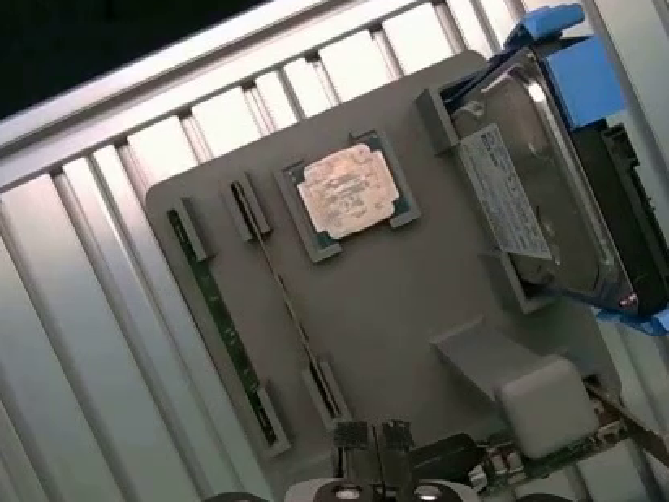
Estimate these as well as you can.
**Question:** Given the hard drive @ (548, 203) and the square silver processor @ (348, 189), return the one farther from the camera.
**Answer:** square silver processor

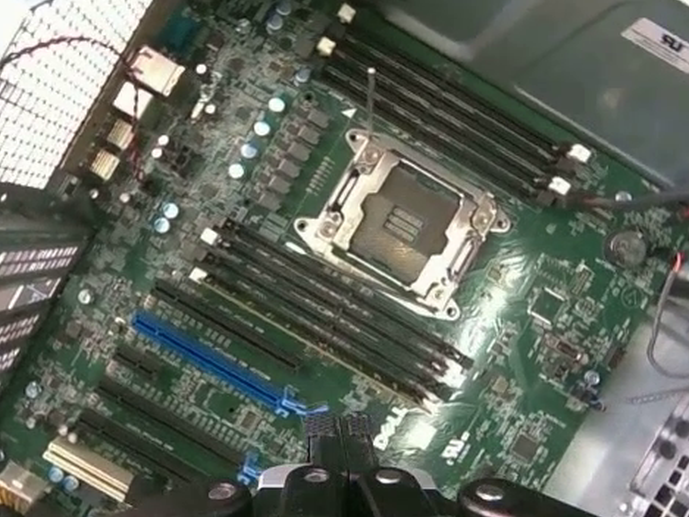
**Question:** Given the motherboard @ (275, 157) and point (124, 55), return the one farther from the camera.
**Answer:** motherboard @ (275, 157)

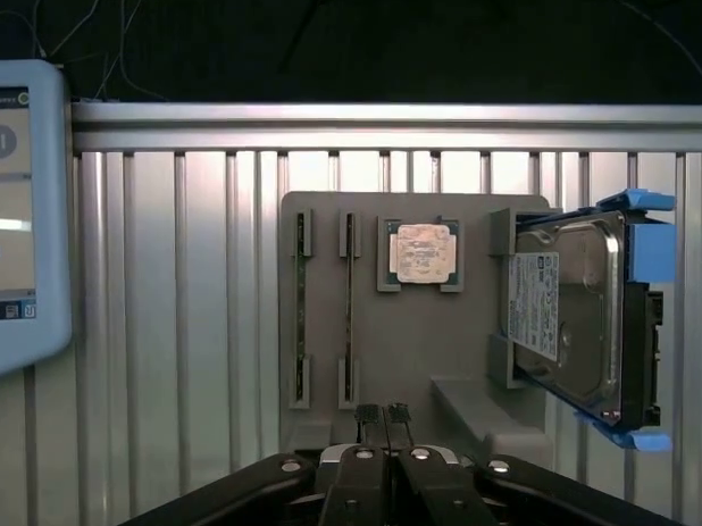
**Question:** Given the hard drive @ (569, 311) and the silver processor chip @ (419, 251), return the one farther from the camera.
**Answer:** silver processor chip

